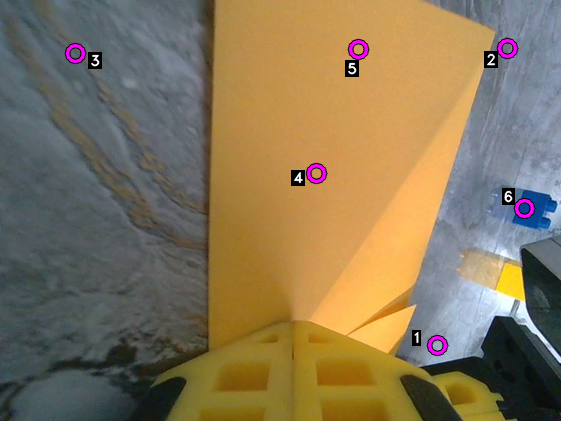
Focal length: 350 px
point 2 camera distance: 159 millimeters.
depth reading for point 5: 78 millimeters.
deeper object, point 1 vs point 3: Point 1.
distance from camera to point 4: 81 millimeters.
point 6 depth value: 304 millimeters.
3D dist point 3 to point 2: 184 millimeters.
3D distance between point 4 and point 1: 210 millimeters.
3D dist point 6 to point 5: 302 millimeters.
